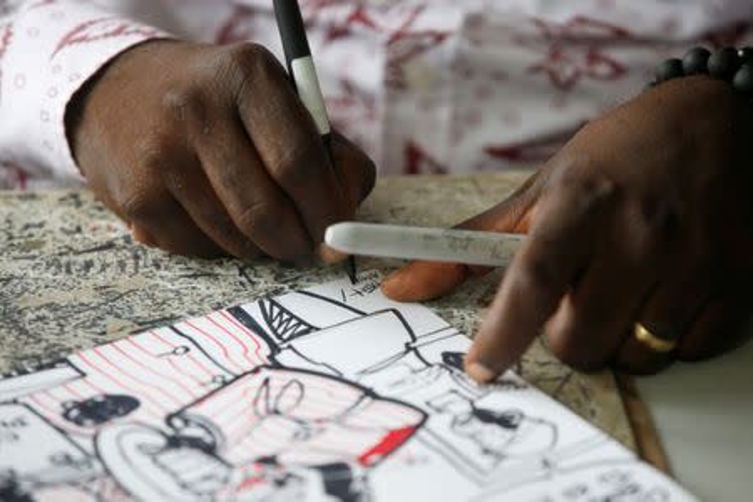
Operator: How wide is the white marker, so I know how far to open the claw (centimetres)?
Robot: Approximately 1.2 cm.
